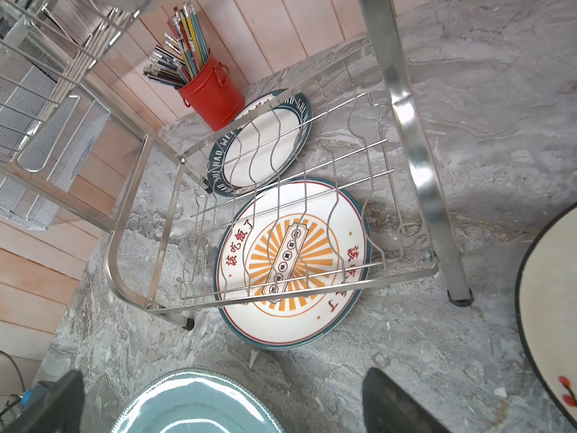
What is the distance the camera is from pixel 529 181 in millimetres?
294

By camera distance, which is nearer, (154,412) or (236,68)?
(154,412)

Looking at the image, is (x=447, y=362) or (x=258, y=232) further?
(x=258, y=232)

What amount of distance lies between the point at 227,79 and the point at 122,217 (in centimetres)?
33.7

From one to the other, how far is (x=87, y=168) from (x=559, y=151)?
880 millimetres

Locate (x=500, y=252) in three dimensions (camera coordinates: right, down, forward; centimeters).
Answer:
(16.3, 2.7, 27.6)

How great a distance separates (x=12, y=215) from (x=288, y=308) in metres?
0.589

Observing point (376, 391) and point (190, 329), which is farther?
point (190, 329)

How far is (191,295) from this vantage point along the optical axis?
0.407 m

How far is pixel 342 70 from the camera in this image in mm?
482

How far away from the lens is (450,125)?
0.350 metres

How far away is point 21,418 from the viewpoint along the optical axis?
5.2 cm

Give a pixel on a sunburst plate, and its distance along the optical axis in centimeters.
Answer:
(293, 263), 35.0 centimeters

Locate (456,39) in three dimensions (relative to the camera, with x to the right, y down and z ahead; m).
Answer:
(0.192, -0.197, 0.403)

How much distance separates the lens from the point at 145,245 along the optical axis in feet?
1.762

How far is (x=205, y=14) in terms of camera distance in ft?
1.732

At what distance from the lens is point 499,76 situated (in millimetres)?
354

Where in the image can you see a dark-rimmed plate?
(260, 142)

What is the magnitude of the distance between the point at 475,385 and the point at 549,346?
51 millimetres
